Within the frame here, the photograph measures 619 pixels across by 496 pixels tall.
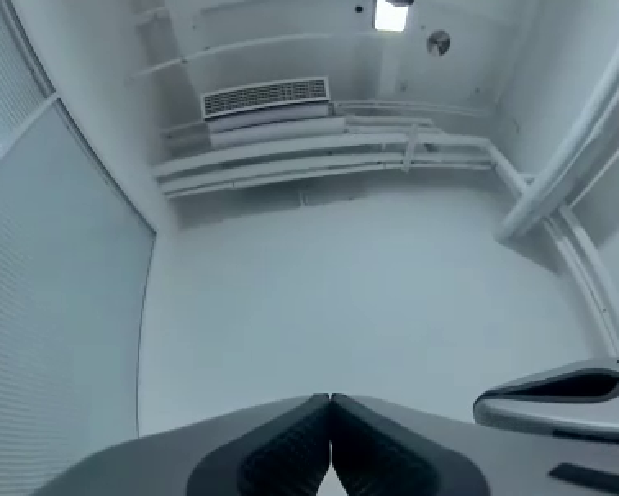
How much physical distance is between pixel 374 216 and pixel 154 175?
5.587 ft

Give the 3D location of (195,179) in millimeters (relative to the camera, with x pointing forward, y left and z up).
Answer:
(1728, 838, 513)

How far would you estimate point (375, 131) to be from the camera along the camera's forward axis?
1.681m

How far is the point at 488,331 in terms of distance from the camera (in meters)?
1.370

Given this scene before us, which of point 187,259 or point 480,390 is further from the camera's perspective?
point 187,259

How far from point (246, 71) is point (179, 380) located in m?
2.200

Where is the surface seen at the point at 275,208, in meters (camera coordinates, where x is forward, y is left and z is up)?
(2.016, 0.276, 0.324)

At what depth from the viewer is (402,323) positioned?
1.465 meters

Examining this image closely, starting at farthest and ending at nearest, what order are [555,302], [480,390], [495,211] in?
[495,211]
[555,302]
[480,390]

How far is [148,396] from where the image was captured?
3.806ft

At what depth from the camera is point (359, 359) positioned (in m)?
1.368

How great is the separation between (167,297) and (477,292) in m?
2.232

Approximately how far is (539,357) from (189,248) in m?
2.753

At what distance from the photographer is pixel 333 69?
1.715 meters

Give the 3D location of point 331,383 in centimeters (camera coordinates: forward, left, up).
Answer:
(130.2, -12.2, -79.3)

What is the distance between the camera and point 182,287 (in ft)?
5.472

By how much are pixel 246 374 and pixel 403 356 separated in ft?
3.169

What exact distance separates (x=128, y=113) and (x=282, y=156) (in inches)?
46.43

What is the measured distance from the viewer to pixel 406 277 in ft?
5.341

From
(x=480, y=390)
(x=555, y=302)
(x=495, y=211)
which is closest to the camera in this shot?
(x=480, y=390)

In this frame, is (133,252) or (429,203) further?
(429,203)

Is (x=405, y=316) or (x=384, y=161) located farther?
(x=384, y=161)

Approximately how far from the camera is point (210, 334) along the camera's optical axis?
4.847 ft
